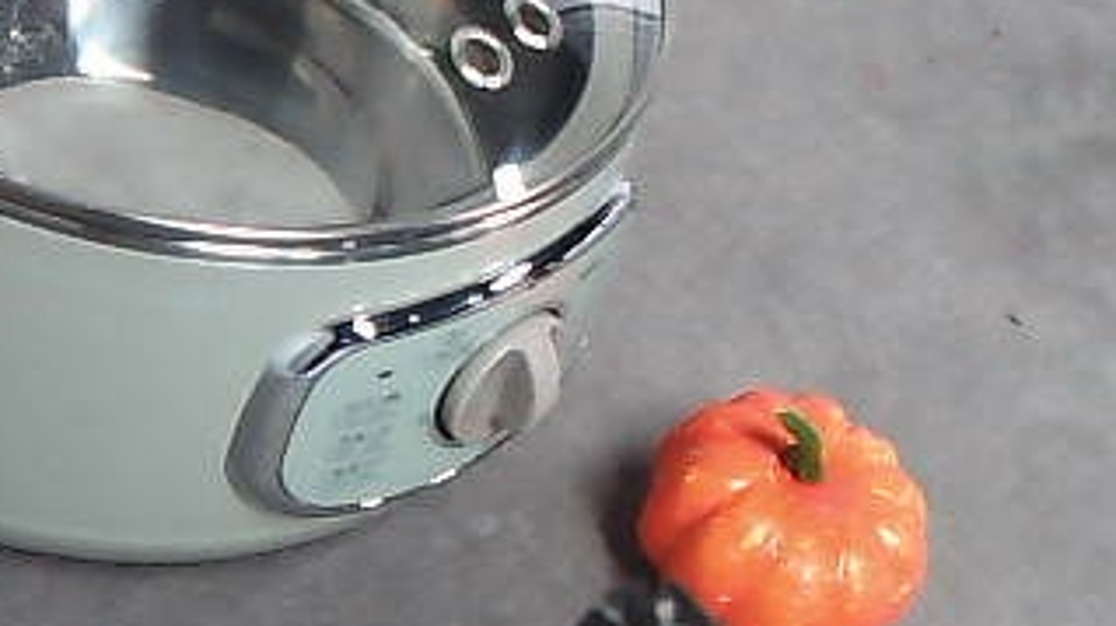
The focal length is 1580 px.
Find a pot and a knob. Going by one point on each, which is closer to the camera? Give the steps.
Pot: at (141, 33), depth ≈ 49.9 cm
Knob: at (498, 393), depth ≈ 38.6 cm
Depths: 38.6 < 49.9
Closer: knob
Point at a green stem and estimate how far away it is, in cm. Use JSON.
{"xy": [802, 456], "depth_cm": 44.5}
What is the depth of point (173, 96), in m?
0.509
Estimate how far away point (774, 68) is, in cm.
65.7
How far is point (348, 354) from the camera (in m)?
0.345
